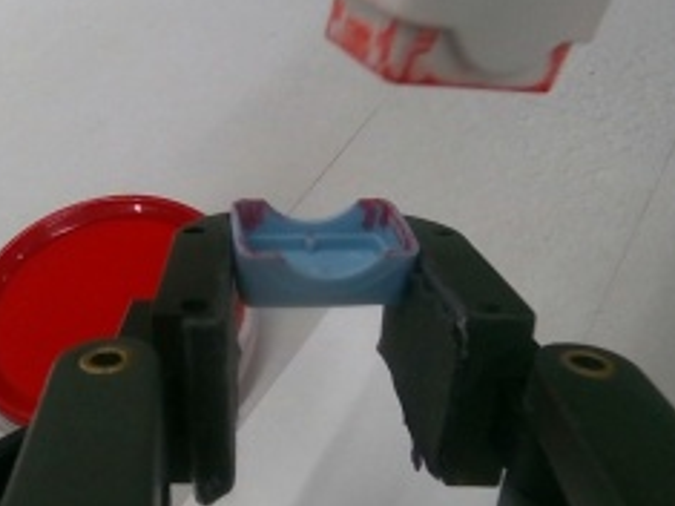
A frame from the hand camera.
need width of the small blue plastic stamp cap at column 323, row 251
0.5 inches
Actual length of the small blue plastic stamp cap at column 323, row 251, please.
0.9 inches
